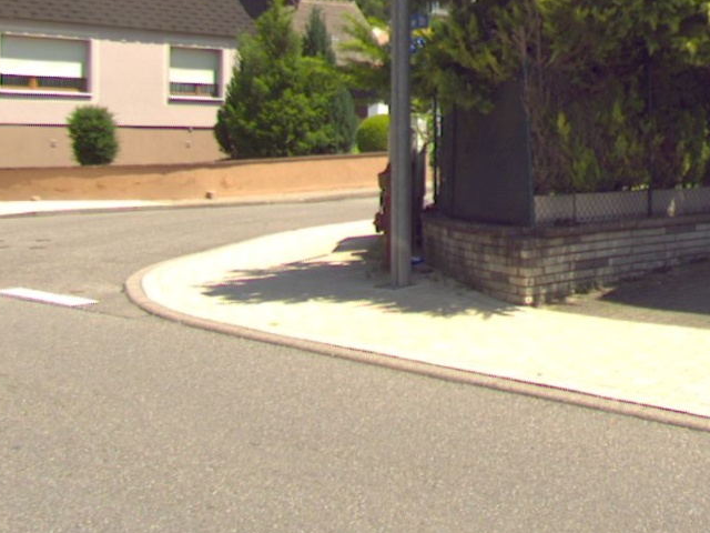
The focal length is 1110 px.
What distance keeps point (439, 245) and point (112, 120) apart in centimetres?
1882

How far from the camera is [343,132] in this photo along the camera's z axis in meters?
27.6

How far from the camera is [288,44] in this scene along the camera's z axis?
27.4 m

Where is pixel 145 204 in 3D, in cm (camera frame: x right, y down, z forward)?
(-398, -122, 2239)

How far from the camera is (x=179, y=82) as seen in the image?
29.4 m

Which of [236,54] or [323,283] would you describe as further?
[236,54]

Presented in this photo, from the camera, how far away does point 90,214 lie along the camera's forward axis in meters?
20.4

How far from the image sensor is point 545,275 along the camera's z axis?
8.59m

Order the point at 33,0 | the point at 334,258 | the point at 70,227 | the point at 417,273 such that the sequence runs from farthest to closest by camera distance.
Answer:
the point at 33,0, the point at 70,227, the point at 334,258, the point at 417,273

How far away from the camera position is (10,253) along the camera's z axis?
14747 millimetres

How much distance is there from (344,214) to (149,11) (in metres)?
11.4

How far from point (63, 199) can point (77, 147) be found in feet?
8.90

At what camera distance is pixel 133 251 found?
14.7 metres

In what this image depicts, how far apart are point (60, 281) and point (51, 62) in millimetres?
16248

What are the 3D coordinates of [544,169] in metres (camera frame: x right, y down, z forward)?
(1.53, -0.75, 8.84)

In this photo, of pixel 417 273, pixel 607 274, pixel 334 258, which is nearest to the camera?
pixel 607 274

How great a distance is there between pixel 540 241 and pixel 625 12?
6.20 ft

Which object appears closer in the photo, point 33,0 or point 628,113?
point 628,113

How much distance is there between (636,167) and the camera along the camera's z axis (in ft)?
30.9

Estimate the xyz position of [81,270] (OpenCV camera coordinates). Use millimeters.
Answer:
(-3010, 0, 13162)

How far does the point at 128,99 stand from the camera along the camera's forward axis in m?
28.3

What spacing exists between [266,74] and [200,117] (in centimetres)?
306
